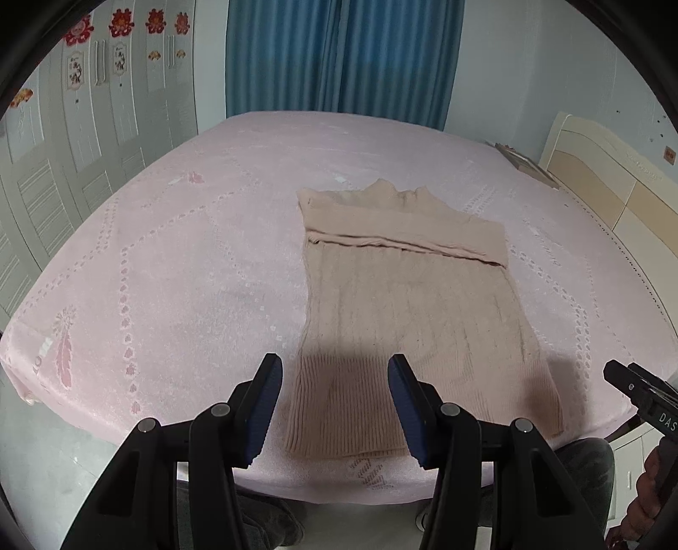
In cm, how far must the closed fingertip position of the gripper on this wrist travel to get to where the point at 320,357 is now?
15.2

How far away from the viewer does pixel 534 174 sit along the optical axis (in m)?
1.064

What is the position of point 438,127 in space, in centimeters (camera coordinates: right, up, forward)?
(83.7, 136.9, 175.2)

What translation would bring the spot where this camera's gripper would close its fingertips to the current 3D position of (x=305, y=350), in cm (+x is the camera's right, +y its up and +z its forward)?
(-3.5, -2.8, 15.5)

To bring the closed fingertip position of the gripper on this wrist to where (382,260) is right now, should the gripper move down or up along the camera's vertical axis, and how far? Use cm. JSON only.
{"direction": "up", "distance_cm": 8.3}

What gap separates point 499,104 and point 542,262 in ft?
6.877

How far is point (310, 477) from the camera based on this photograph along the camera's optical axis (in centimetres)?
19.9

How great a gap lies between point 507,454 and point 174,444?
10.6cm

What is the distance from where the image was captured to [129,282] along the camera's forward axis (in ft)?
1.102

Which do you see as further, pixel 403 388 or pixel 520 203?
pixel 520 203

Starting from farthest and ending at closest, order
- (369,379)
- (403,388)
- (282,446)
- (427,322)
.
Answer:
(427,322), (369,379), (282,446), (403,388)

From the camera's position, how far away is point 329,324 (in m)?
0.309

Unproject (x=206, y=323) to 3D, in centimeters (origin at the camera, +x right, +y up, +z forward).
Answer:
(-16.6, -3.8, 30.4)

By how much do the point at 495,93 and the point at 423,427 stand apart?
258.3 centimetres

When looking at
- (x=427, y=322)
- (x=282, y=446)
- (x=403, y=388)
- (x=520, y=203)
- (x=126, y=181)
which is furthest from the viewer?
(x=126, y=181)

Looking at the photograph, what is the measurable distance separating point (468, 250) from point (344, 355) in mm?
290

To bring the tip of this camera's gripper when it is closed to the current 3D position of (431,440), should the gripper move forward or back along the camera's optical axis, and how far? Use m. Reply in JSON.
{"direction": "back", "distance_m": 0.062}

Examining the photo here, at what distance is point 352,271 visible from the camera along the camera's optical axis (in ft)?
1.214

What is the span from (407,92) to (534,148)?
3.757 ft

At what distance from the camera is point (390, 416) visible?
0.775 feet

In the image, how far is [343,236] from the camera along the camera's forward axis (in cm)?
40.2

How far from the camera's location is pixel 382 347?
28.8 centimetres

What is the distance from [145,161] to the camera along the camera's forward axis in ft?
4.471

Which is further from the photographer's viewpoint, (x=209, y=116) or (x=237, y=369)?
(x=209, y=116)

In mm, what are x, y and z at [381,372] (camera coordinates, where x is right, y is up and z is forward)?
(46, -83, 269)

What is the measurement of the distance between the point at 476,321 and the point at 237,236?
396 mm

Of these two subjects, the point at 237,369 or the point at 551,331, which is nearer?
the point at 237,369
